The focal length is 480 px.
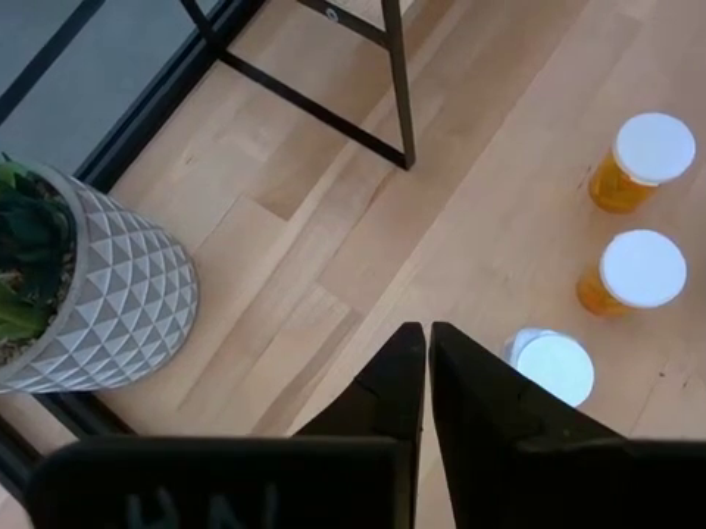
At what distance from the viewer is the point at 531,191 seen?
346 millimetres

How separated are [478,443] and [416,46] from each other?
389 mm

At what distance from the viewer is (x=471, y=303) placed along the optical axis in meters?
0.331

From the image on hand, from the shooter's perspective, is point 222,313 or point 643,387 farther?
point 222,313

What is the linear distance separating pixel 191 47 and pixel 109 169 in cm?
12.2

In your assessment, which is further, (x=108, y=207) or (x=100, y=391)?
(x=100, y=391)

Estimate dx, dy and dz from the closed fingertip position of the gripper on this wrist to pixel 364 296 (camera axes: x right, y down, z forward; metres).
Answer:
(-0.008, 0.003, 0.234)

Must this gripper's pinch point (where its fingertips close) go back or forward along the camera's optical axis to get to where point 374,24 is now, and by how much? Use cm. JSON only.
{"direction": "forward", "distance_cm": 12.3}

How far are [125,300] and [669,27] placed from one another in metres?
0.447

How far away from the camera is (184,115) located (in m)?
0.407

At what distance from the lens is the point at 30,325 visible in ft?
0.788

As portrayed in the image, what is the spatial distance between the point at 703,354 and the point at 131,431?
0.395m

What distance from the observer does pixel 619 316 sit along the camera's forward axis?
0.314 metres

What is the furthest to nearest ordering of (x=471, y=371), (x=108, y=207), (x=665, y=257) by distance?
(x=108, y=207)
(x=665, y=257)
(x=471, y=371)

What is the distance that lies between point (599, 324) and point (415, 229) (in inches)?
5.65

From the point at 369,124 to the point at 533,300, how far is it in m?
0.185

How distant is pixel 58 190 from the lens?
25.8 centimetres

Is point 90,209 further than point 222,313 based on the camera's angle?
No

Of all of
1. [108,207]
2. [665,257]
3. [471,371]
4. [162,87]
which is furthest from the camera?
[162,87]

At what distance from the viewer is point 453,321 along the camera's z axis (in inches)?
12.97

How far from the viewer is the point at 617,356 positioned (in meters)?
0.308

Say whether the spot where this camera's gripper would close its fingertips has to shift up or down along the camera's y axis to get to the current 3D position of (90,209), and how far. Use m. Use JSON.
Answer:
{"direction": "up", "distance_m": 0.050}

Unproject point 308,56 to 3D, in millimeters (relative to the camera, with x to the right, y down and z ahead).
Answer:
(-38, -176, 406)

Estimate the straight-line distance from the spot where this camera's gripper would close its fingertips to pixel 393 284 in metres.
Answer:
0.234

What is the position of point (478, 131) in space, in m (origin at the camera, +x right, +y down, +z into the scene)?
(0.098, -0.103, 0.365)

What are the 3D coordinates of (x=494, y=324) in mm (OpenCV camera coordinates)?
(98, 41, 324)

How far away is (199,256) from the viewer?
0.372 metres
